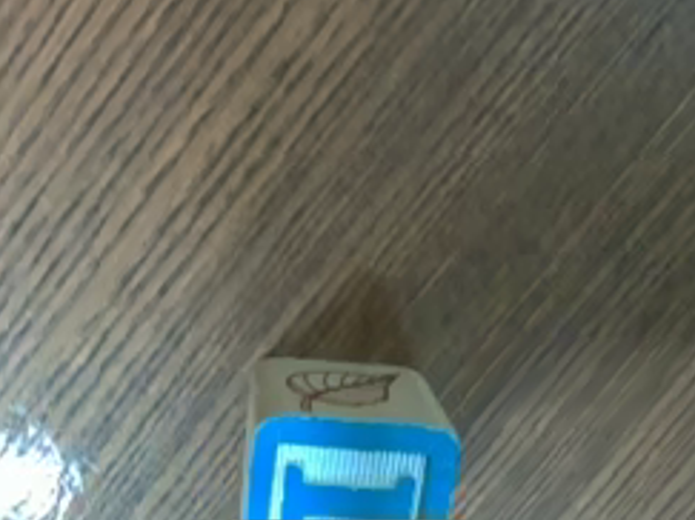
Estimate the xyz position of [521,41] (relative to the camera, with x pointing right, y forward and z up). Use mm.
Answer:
(29, 153, 36)

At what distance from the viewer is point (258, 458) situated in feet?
0.42

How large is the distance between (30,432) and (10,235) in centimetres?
3.4

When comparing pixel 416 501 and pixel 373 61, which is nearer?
pixel 416 501

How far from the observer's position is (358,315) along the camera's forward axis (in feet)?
0.52

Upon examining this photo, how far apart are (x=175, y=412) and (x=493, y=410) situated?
2.19 inches

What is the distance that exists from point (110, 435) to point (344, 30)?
0.08 meters

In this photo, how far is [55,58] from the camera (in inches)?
5.78

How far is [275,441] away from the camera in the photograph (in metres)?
0.13

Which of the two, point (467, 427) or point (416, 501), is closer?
point (416, 501)

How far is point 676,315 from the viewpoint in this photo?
164mm

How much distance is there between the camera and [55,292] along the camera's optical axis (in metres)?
0.15

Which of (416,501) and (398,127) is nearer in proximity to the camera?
(416,501)

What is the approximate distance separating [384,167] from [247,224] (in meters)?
0.02

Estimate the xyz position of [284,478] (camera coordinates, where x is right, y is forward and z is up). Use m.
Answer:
(-0.009, 0.126, -0.030)

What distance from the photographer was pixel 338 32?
0.15 m

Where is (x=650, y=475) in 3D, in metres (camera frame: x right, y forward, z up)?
(0.056, 0.169, -0.040)

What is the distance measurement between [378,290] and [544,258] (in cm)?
2.9

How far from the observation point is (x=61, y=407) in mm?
157

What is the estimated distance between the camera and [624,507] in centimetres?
17.0

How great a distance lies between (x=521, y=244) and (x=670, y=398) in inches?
1.62
